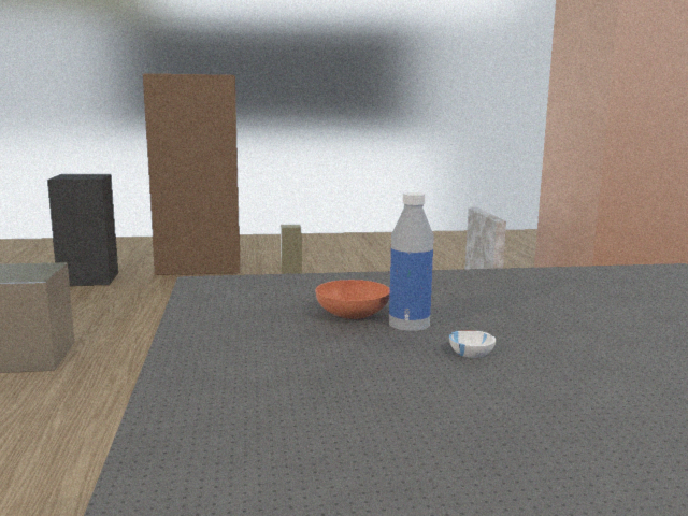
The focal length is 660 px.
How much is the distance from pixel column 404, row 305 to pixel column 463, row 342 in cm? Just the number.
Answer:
9.6
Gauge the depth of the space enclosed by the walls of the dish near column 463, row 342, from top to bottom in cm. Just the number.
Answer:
1.4
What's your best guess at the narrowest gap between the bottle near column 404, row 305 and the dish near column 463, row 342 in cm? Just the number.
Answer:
6.7
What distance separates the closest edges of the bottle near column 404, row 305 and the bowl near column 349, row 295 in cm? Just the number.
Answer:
0.6
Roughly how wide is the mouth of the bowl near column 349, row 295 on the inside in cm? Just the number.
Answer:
10.6
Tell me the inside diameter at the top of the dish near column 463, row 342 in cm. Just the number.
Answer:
5.1
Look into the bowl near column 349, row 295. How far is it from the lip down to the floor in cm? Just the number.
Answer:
3.0
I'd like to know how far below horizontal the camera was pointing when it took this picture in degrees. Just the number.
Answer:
14
